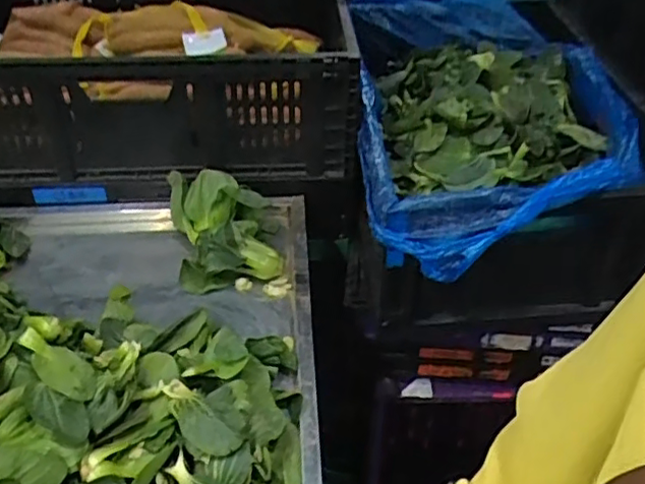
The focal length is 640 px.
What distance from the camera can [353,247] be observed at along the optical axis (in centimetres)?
97.3

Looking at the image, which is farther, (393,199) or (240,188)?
(240,188)

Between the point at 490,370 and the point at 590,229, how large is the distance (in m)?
0.300

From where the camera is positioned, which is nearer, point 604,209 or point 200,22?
point 604,209

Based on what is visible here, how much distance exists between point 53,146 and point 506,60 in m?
0.723

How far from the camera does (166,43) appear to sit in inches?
36.13

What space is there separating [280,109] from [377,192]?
186mm

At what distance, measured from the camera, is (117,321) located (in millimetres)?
720

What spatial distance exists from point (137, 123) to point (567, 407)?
0.696m

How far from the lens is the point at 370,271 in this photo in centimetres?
93.8

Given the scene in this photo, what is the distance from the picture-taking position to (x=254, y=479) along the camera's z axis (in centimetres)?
59.1

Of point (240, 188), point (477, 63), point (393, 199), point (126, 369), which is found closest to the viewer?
point (126, 369)

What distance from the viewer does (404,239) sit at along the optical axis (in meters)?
0.724

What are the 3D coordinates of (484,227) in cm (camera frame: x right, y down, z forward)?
(18.1, -1.6, 71.6)

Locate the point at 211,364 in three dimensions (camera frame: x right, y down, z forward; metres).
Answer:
(-0.114, 0.126, 0.660)

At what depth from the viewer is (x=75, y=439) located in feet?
1.857

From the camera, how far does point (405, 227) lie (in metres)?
0.725

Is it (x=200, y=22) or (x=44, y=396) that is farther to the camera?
(x=200, y=22)

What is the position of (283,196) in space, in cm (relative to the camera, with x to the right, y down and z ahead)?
(-5.7, -6.5, 92.9)

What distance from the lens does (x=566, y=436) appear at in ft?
0.995

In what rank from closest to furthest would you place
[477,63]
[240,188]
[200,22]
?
[240,188] → [200,22] → [477,63]

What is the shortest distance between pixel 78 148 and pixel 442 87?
20.27 inches

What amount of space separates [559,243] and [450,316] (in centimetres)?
17.2
